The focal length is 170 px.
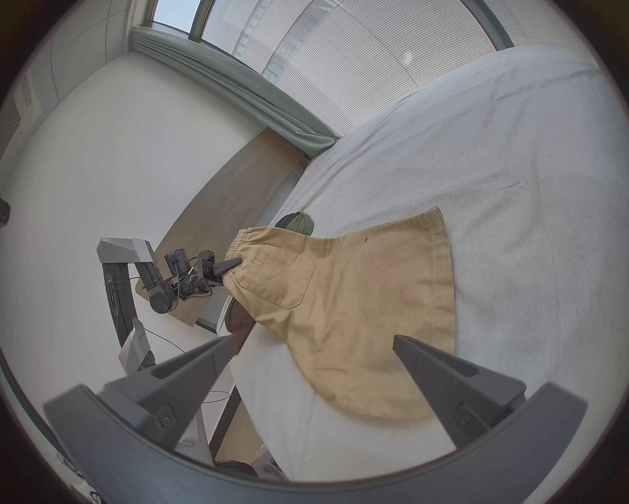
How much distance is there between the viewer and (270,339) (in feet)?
1.165

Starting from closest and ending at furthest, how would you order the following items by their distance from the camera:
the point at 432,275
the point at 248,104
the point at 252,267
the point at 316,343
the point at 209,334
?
the point at 432,275, the point at 316,343, the point at 252,267, the point at 209,334, the point at 248,104

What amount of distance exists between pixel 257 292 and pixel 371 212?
27.6 cm

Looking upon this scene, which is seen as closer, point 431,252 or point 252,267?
point 431,252

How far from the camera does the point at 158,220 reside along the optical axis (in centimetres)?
75.2

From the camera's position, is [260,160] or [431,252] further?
[260,160]

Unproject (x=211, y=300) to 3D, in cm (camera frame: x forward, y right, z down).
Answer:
(85.6, -57.7, 26.6)

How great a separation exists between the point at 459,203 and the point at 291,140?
4.311 ft

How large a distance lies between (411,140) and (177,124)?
145.5 cm

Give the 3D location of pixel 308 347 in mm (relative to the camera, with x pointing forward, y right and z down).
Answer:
(261, -10, 156)

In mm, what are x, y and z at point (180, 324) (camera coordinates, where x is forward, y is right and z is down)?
(760, -749, 400)

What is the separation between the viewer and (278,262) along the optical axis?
0.352 m

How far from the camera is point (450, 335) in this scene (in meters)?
0.126

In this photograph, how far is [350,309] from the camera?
0.804ft

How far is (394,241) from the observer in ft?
0.813

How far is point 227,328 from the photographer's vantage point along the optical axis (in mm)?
559

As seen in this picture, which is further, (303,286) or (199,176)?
(199,176)

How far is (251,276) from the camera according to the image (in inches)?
12.54

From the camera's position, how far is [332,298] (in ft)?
0.950

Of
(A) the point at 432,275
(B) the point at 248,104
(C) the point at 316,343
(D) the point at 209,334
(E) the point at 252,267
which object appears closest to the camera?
(A) the point at 432,275

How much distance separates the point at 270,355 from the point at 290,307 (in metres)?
0.121

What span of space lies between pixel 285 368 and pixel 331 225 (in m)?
0.337

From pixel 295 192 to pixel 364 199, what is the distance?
2.311ft
